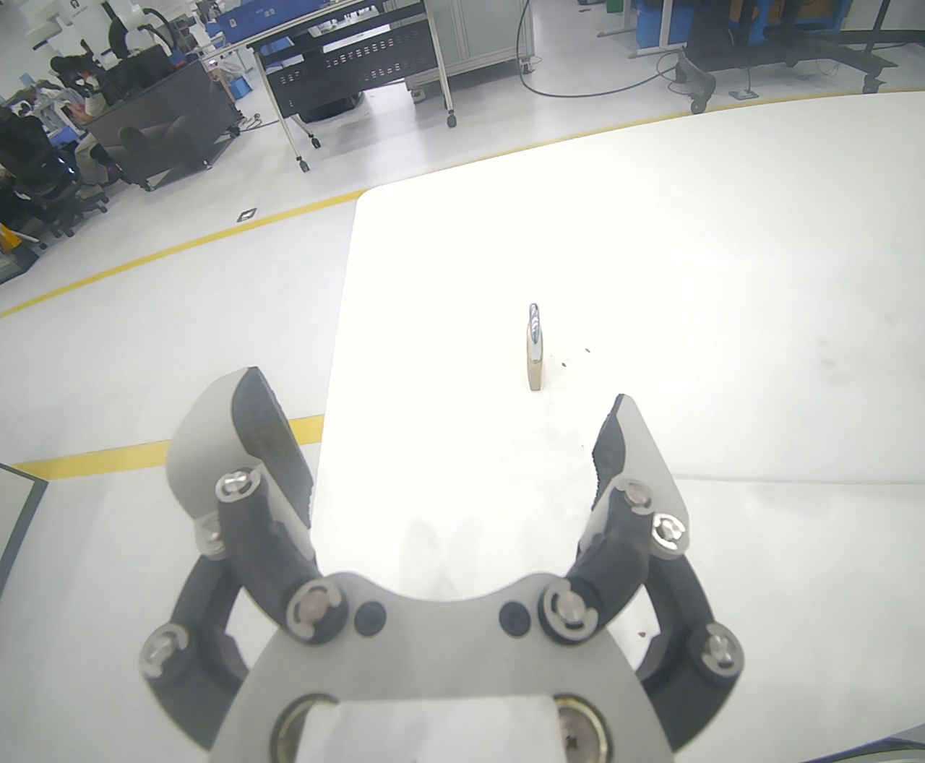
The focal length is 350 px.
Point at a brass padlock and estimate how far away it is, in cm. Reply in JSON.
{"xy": [535, 353], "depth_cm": 23.9}
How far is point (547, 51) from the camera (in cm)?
272.1
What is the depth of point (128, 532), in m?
1.119
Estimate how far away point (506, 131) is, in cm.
201.6
